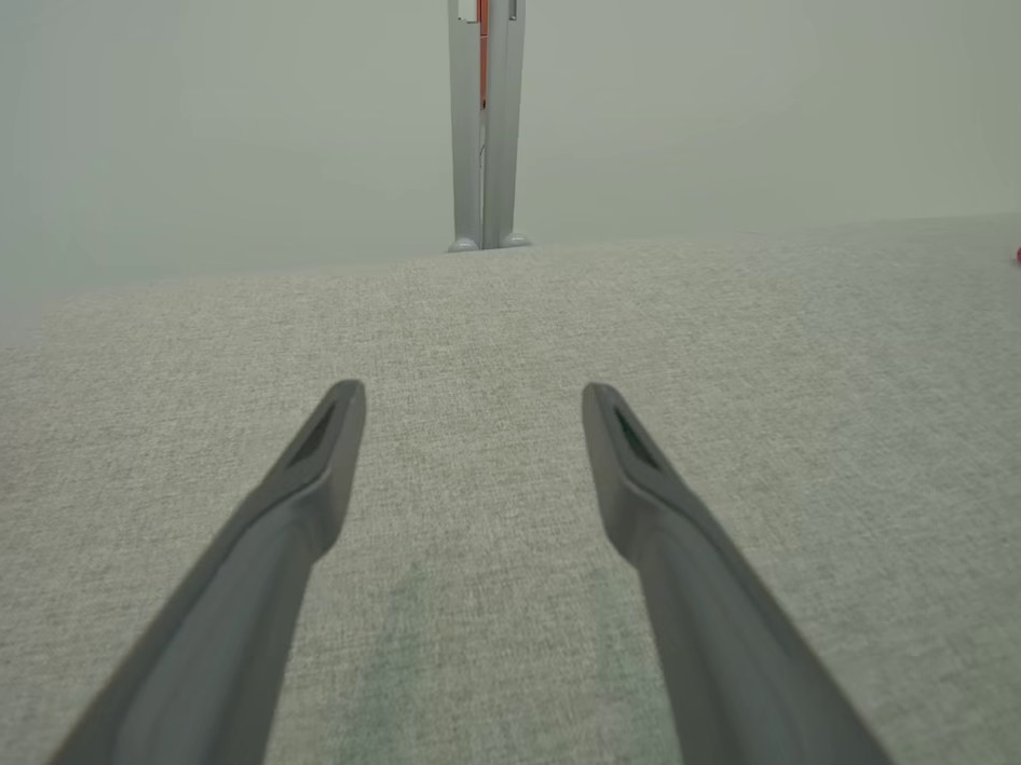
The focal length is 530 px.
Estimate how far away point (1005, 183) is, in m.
0.76
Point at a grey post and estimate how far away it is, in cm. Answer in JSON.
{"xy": [485, 119], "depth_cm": 57.3}
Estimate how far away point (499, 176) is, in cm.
61.1
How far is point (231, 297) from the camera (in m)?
0.28
